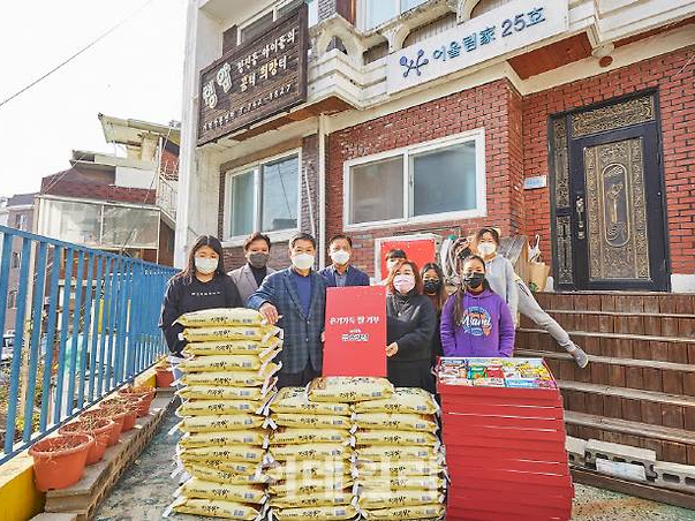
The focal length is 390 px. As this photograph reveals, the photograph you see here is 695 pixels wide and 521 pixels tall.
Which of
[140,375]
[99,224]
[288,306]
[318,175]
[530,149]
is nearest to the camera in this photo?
[288,306]

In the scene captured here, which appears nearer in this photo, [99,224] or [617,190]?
[617,190]

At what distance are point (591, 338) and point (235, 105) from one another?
6.77m

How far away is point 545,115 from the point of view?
540 centimetres

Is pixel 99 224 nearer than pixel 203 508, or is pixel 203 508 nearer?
pixel 203 508

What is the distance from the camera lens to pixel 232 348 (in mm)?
2395

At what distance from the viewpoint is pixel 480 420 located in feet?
7.08

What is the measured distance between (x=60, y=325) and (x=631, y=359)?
15.6 ft

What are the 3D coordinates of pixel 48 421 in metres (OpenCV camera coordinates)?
(-2.14, 1.15, 2.81)

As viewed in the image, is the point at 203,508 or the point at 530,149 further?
the point at 530,149

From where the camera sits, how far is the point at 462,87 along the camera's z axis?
18.0 ft

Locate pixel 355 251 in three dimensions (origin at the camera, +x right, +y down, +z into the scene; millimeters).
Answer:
(130, -141, 6493)

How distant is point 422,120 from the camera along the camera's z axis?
5900 millimetres

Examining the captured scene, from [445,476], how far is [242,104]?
6.87m

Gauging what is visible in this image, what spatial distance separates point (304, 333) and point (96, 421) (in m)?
1.68

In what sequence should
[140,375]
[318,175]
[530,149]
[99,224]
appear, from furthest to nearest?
[99,224] → [318,175] → [530,149] → [140,375]

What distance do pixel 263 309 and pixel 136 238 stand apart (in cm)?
1513

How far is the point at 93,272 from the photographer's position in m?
3.35

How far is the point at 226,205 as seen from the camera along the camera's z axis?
8839mm

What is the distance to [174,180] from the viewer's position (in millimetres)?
18244

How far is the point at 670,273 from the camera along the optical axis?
176 inches

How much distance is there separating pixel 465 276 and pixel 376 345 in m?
1.06

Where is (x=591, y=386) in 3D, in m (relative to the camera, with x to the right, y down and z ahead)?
(2.12, 1.10, 3.43)
